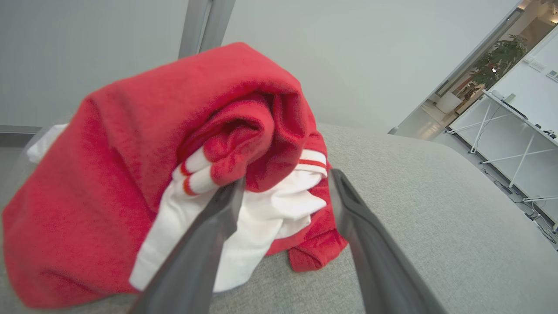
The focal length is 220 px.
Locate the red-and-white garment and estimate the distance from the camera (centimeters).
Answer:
(131, 152), 7.9 centimeters

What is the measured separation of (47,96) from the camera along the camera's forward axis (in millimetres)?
387

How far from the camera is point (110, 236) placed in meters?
0.087

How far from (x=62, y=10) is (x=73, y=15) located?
14 millimetres

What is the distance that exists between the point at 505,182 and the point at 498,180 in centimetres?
14.8

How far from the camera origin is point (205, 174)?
8.0cm

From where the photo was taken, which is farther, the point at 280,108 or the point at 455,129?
the point at 455,129

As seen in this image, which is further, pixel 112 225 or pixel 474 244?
pixel 474 244

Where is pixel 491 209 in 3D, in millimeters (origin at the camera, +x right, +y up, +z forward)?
(437, -109, 420)

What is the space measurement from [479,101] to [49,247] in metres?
4.032

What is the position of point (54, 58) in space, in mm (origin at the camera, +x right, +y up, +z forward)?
(-393, 172, 350)

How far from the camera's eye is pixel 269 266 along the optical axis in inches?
5.67

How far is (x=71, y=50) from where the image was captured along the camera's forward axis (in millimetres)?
354

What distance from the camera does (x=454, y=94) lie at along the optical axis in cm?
388.3

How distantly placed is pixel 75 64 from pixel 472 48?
1.243m

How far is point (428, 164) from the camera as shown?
1.423ft

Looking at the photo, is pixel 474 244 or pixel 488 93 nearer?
pixel 474 244

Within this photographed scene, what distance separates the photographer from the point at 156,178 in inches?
3.32
